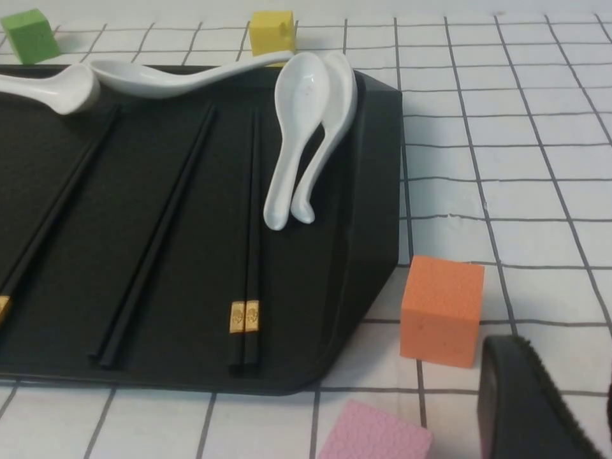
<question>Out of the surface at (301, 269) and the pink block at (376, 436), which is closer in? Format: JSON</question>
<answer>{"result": "pink block at (376, 436)"}</answer>
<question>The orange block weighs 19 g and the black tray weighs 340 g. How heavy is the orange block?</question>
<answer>19 g</answer>
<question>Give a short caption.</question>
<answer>White spoons and black chopsticks in a tray, with colored blocks around it.</answer>
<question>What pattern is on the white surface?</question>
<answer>a grid of dark lines</answer>
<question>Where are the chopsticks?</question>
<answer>The chopsticks are in the black tray.</answer>
